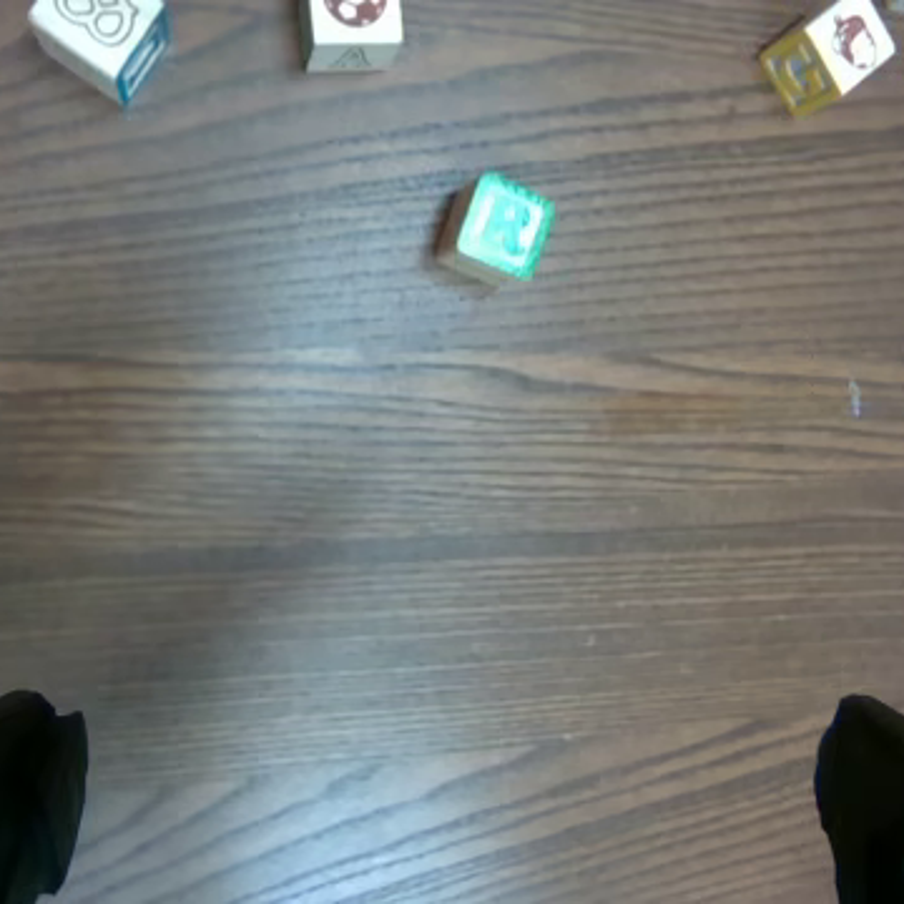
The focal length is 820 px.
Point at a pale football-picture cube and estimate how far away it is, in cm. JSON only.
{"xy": [500, 217], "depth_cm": 28.5}
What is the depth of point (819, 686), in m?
0.375
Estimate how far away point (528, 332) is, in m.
0.324
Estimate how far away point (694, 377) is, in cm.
34.3
